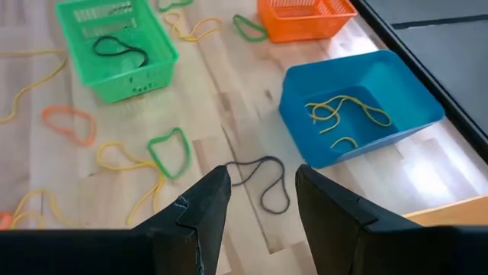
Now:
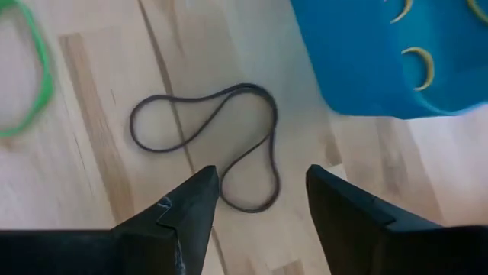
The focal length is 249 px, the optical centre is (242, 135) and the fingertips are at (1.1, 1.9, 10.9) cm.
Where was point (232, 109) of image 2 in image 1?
[264, 167]
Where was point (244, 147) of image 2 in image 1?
[271, 182]
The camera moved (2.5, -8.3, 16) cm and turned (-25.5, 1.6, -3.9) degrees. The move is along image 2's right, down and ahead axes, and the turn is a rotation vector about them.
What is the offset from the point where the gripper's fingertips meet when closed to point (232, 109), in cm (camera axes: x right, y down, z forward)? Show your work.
In image 1: (264, 167)
Lens distortion: small
With the camera's turn undone = (264, 167) rotated by (25.5, -1.6, 3.9) degrees = (259, 55)
Parallax in y = 55 − 109 = -54 px
Pixels from centre = 55 − 135 = -80 px
Depth = (focal length × move down − pixels from centre × move ahead) ÷ parallax = (249 × (-8.3) − (-80) × 16) ÷ (-54) = (-2066.7 − (-1280)) ÷ (-54) = -786.7 ÷ (-54) = 14.6 cm
Right of the camera = (x − centre x) × depth ÷ focal length = (232 − 242) × 14.6 ÷ 249 = -0.6 cm
Down from the camera = (y − centre y) × depth ÷ focal length = (109 − 135) × 14.6 ÷ 249 = -1.5 cm
From the fingertips = (right, down, depth) − fingertips = (-0.6, -1.5, 14.6) − (1.1, 1.9, 10.9) = (-1.7, -3.4, 3.7) cm
Is that point where the fingertips would close? no
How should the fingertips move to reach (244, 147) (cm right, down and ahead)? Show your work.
In image 1: (271, 182)
Lens distortion: small
With the camera's turn undone = (271, 182) rotated by (25.5, -1.6, 3.9) degrees = (265, 71)
Parallax in y = 71 − 147 = -76 px
Pixels from centre = 71 − 135 = -64 px
Depth = (focal length × move down − pixels from centre × move ahead) ÷ parallax = (249 × (-8.3) − (-64) × 16) ÷ (-76) = (-2066.7 − (-1024)) ÷ (-76) = -1042.7 ÷ (-76) = 13.7 cm
Right of the camera = (x − centre x) × depth ÷ focal length = (244 − 242) × 13.7 ÷ 249 = 0.1 cm
Down from the camera = (y − centre y) × depth ÷ focal length = (147 − 135) × 13.7 ÷ 249 = 0.7 cm
From the fingertips = (right, down, depth) − fingertips = (0.1, 0.7, 13.7) − (1.1, 1.9, 10.9) = (-1.0, -1.2, 2.8) cm
Is that point where the fingertips would close? no
